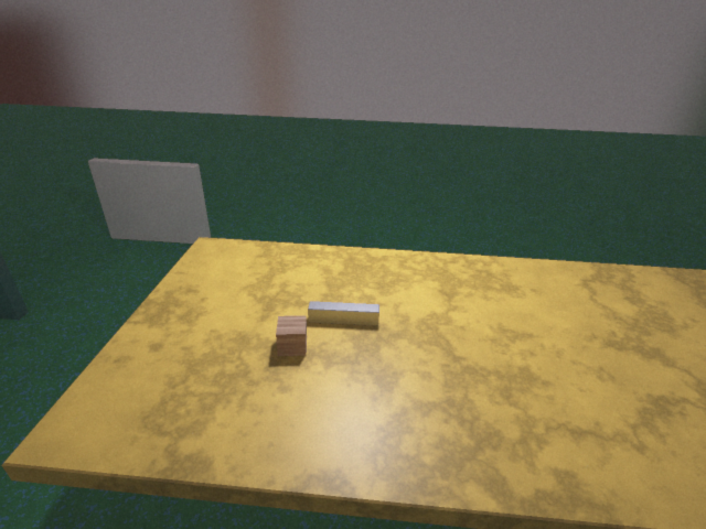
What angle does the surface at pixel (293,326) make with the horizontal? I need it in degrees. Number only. 0
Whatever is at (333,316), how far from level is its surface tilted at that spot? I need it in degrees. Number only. 90
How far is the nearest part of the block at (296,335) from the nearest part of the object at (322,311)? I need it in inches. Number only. 1.2
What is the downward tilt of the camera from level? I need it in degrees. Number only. 31
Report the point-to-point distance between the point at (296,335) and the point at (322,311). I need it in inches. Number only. 3.0
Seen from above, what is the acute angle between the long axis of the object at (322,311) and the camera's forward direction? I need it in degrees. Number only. 88
